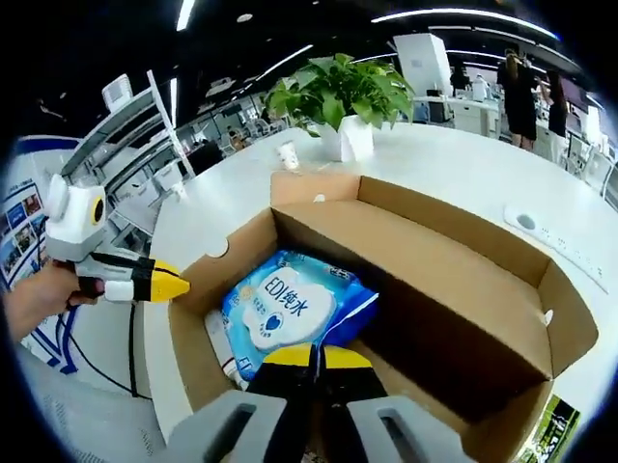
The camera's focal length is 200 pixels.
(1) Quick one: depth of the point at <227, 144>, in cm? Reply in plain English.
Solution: Looking through the camera, the point at <227, 144> is about 451.5 cm away.
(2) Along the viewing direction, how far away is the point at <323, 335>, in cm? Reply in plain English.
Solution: From where the picture was taken, the point at <323, 335> is about 11.8 cm away.
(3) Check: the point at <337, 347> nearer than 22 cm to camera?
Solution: Yes
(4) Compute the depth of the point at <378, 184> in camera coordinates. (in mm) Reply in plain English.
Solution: Looking through the camera, the point at <378, 184> is about 278 mm away.
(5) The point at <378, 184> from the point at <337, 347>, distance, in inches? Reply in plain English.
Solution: Taking depth into account, the point at <378, 184> and the point at <337, 347> are 9.6 in apart.
